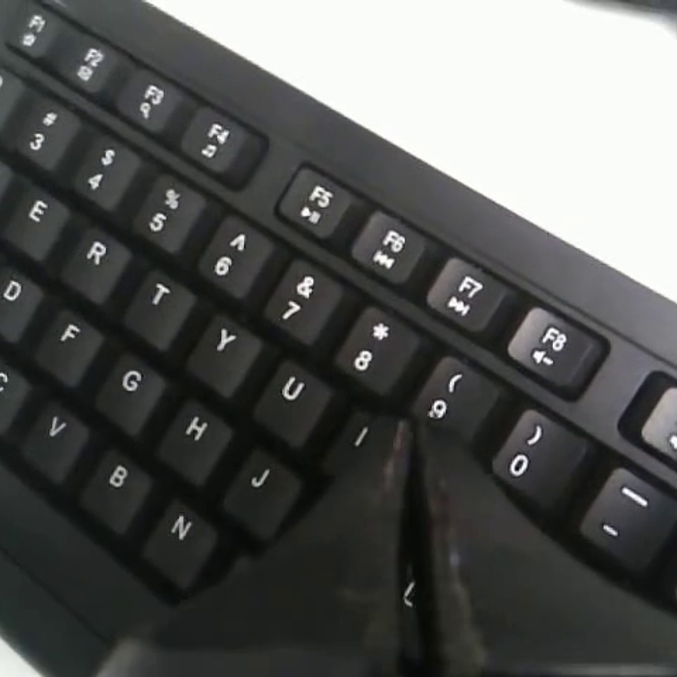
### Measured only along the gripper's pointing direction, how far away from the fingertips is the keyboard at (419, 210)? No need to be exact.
0.05 m more.

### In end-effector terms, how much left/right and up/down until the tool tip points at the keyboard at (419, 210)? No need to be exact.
Shift 0.00 m to the right and 0.04 m up.

